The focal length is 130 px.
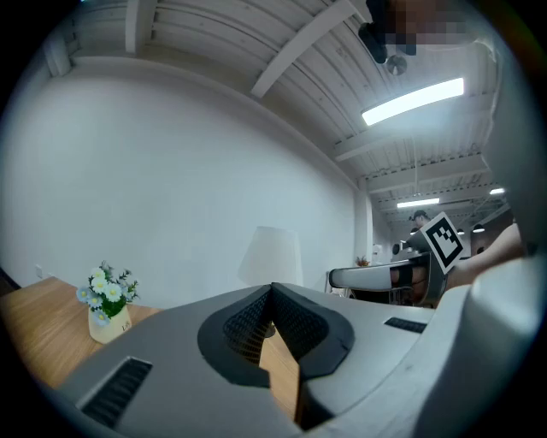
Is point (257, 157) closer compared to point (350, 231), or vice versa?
point (257, 157)

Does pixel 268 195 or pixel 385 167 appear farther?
pixel 385 167

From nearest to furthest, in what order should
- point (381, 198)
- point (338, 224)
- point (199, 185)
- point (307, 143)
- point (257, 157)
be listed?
point (199, 185)
point (257, 157)
point (307, 143)
point (338, 224)
point (381, 198)

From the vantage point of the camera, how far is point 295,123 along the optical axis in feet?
4.175

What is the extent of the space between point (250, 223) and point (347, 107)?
1.676 meters

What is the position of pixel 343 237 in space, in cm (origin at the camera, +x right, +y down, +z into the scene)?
(108.4, 32.1, 183.9)

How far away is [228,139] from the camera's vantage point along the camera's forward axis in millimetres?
974

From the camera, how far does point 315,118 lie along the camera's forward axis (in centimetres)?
135.0

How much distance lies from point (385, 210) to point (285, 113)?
12.896 feet

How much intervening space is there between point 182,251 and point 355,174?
295.2cm

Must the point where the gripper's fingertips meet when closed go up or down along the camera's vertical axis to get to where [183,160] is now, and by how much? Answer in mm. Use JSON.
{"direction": "up", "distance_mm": 464}

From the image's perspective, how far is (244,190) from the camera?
1020mm

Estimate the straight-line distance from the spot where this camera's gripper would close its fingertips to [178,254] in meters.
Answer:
0.896

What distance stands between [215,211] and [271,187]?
53.7cm

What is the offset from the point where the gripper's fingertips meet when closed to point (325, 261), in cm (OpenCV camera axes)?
(65.4, 51.6, 141.6)

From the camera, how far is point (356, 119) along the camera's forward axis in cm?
120.4

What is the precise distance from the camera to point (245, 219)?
1.009 meters

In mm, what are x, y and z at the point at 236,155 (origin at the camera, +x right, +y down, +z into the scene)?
(-311, -519, 1003)

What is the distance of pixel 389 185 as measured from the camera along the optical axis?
2003 mm

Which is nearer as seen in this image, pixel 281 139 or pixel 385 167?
pixel 281 139

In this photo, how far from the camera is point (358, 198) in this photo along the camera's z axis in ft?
7.415

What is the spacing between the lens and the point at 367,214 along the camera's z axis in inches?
83.21

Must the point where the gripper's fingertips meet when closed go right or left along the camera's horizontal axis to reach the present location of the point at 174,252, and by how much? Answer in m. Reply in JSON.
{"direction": "left", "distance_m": 0.649}

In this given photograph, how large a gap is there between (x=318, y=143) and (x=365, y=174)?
151.6cm

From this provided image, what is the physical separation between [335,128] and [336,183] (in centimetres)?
79.9

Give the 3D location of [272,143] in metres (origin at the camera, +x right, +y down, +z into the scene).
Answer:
(-0.010, -0.751, 1.210)

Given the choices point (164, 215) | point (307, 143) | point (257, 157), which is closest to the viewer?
point (164, 215)
